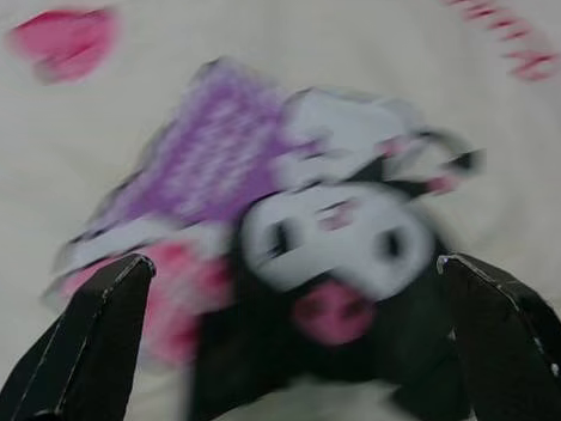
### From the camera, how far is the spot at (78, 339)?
About 7.3 cm.

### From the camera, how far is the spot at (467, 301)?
About 10.2 cm.

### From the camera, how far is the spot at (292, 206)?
About 28.8 cm.

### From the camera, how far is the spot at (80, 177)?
About 28.6 cm.

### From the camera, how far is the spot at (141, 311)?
About 10.3 cm.

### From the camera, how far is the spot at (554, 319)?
About 8.1 cm.

